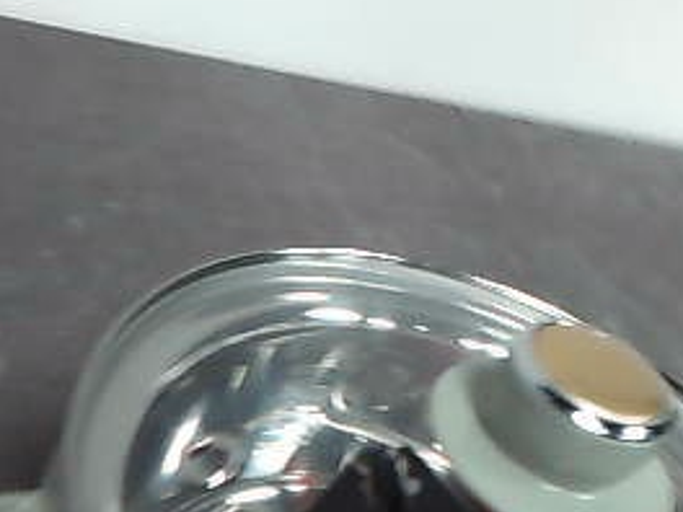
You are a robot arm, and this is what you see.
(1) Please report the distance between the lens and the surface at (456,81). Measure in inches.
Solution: About 36.8in from the camera.
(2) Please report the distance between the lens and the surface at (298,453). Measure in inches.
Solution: About 14.5in from the camera.
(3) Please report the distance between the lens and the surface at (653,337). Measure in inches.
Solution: About 28.7in from the camera.
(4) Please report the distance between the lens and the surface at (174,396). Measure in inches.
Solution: About 13.1in from the camera.
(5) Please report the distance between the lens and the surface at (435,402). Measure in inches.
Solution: About 12.1in from the camera.
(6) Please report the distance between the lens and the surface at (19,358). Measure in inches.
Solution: About 20.1in from the camera.
